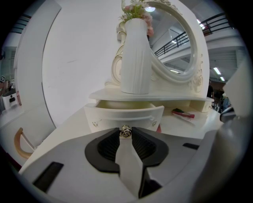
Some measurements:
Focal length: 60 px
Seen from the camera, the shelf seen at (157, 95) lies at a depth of 14.6cm.
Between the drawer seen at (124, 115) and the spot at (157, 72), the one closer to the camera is the drawer seen at (124, 115).
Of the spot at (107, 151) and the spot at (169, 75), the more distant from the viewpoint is the spot at (169, 75).
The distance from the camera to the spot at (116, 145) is 8.7cm.
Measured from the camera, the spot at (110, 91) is 18.9cm away.
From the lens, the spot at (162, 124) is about 16.8cm away.
